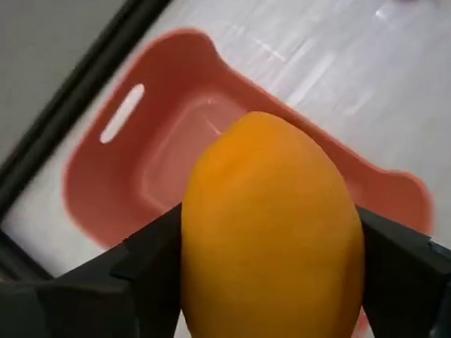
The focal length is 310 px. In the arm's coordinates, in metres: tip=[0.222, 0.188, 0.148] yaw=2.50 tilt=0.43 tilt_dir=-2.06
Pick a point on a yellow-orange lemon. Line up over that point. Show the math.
Yellow-orange lemon: pixel (270, 233)
Going straight down, the gripper lands at: (267, 222)
Gap right in the image ≈ 0.000 m
Gap up in the image ≈ 0.000 m
Image right, in the arm's axes = (cos(yaw), sin(yaw)) = (cos(2.50), sin(2.50)) = (-0.801, 0.598)
Image up, in the arm's axes = (-sin(yaw), cos(yaw)) = (-0.598, -0.801)
Move = gap right · image right + gap up · image up = 0.000 · (-0.801, 0.598) + 0.000 · (-0.598, -0.801) = (0.000, 0.000) m
Goal = tip + move = (0.222, 0.188) + (0.000, 0.000) = (0.222, 0.188) m
Distance to move = √(0.000² + 0.000²) = 0.000 m
Already lined up (within 0.02 m)? 0.000 < 0.02, so yes
